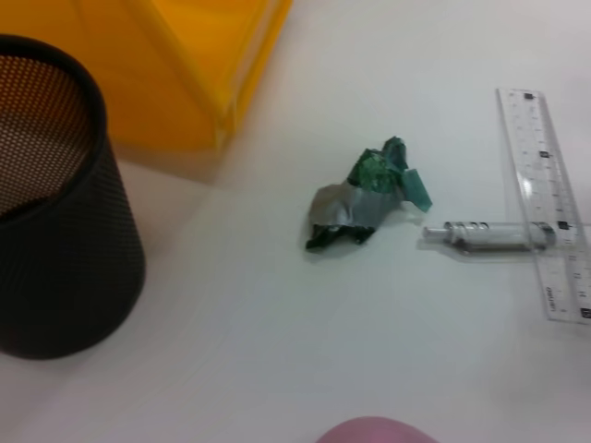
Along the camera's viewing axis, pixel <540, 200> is 30.0cm out.
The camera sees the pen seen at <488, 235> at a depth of 28.0cm.
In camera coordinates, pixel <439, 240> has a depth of 28.5cm.
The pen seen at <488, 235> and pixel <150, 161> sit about 17.8cm from each other.
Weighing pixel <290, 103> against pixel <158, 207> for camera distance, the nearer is pixel <158, 207>.
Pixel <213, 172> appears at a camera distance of 29.7cm.
